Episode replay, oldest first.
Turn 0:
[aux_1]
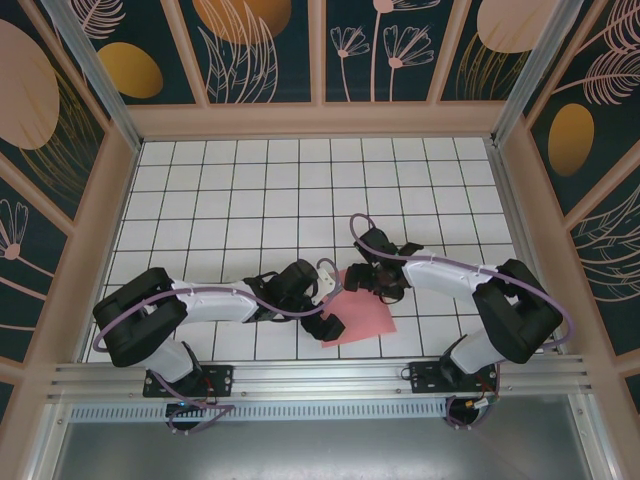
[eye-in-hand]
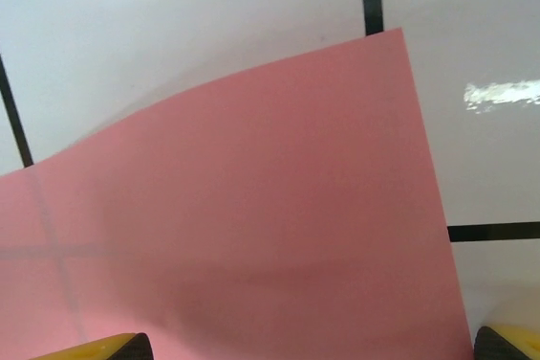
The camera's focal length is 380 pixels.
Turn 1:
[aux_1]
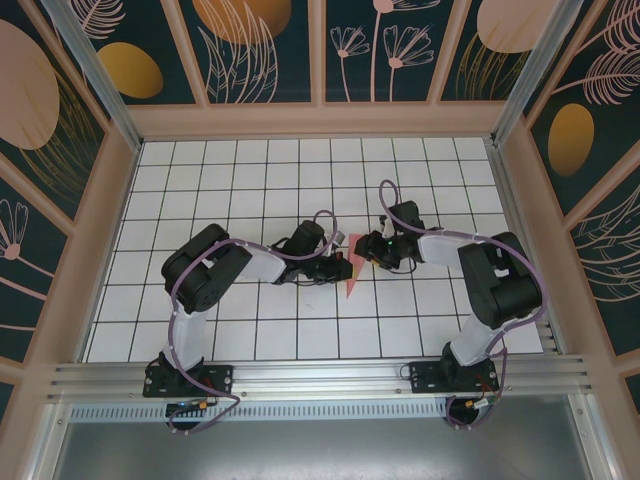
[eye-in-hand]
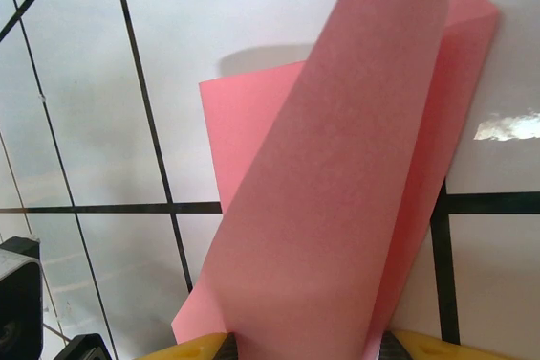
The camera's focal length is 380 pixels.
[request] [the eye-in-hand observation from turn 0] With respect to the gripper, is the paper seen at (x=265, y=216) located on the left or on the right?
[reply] Left.
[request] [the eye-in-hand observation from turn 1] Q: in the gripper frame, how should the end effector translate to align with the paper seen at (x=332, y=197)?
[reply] 0.4 centimeters right and 4.1 centimeters up.
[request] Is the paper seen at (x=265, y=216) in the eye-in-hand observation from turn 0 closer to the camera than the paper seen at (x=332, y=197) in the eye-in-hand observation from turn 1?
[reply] No.
